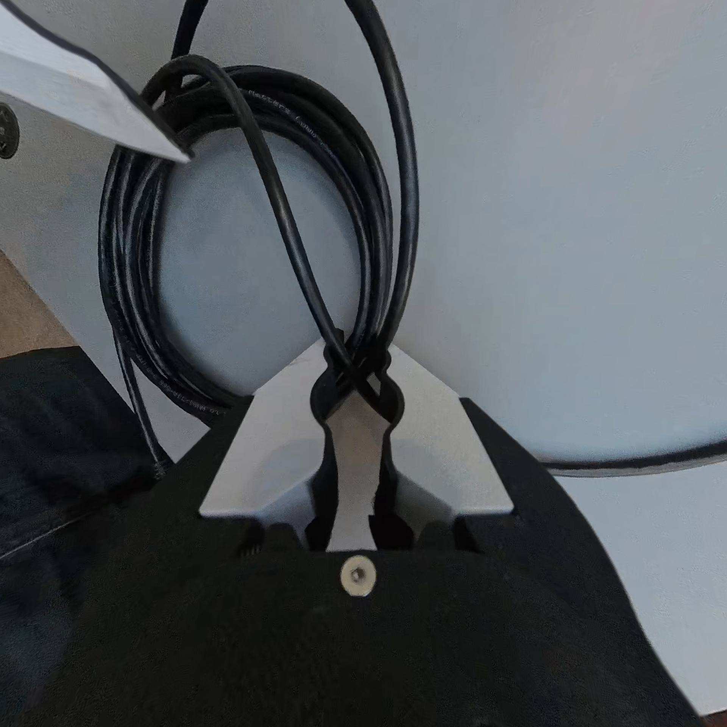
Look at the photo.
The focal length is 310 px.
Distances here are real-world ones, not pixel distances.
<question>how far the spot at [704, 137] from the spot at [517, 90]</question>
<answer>~0.067 m</answer>
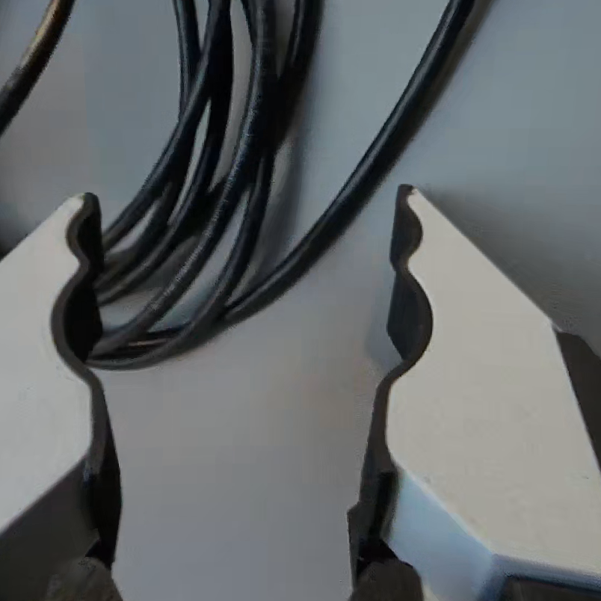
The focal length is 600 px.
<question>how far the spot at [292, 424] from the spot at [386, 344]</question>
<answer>~0.039 m</answer>
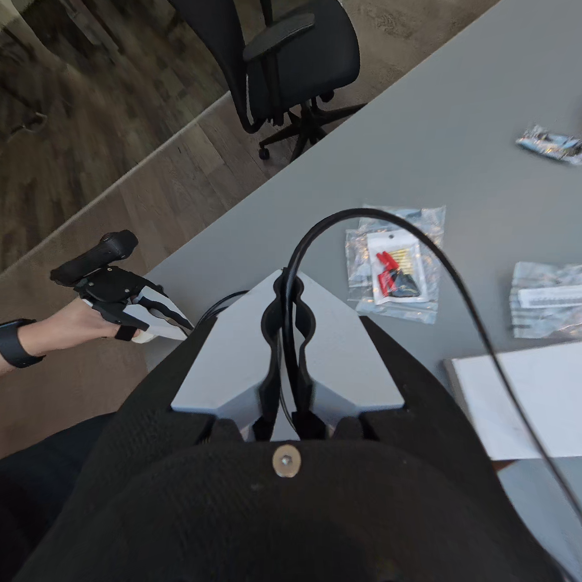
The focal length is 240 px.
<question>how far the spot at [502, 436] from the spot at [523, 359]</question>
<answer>~0.089 m</answer>
